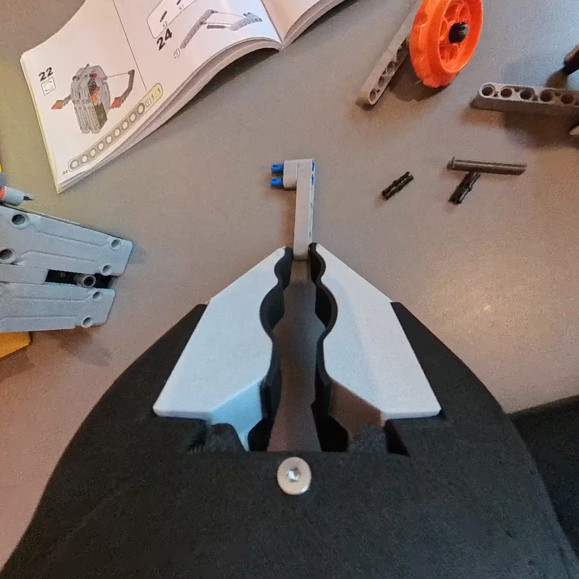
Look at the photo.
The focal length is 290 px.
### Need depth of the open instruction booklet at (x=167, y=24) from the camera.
Along the camera's viewing axis, the open instruction booklet at (x=167, y=24) is 0.171 metres out.

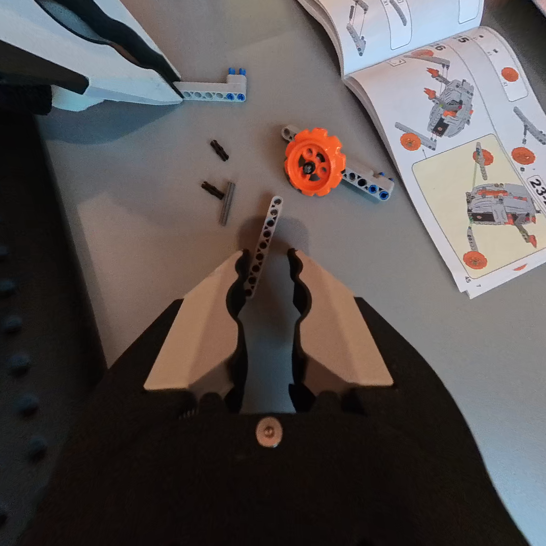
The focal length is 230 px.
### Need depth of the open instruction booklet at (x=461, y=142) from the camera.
Along the camera's viewing axis, the open instruction booklet at (x=461, y=142) is 0.166 metres out.

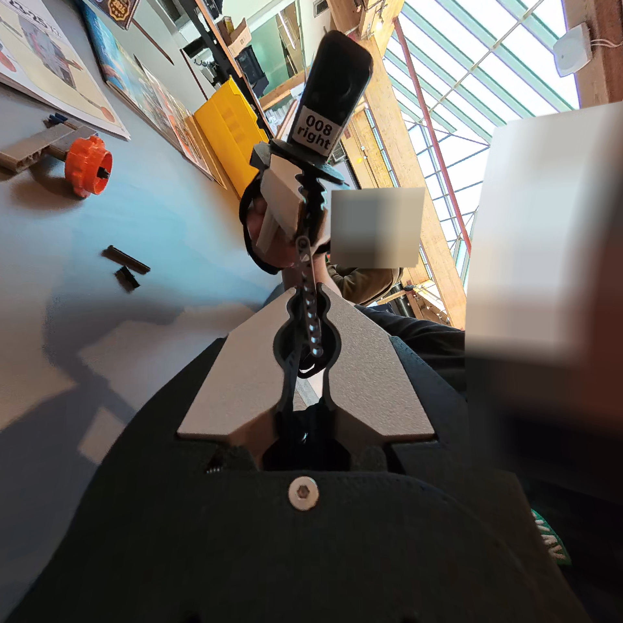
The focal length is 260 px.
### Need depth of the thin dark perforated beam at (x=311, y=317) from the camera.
Along the camera's viewing axis, the thin dark perforated beam at (x=311, y=317) is 0.134 metres out.

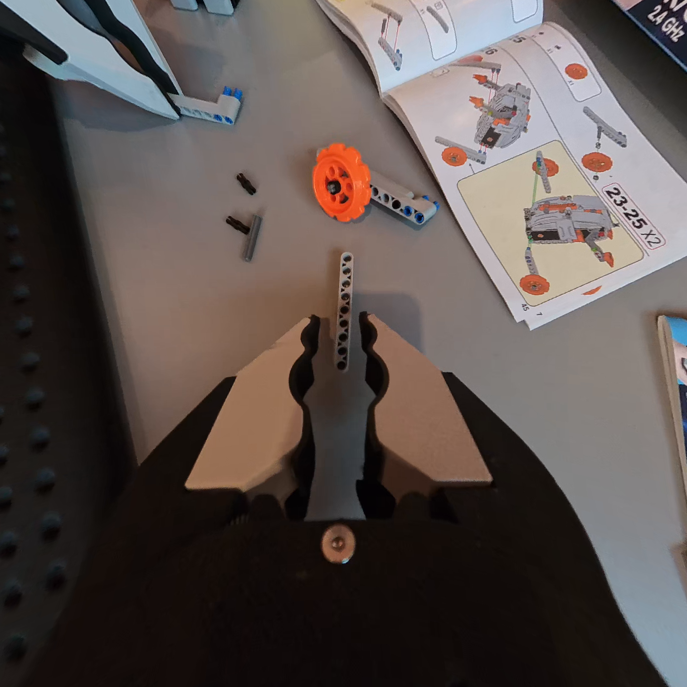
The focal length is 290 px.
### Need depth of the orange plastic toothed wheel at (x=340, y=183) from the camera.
Along the camera's viewing axis, the orange plastic toothed wheel at (x=340, y=183) is 0.165 metres out.

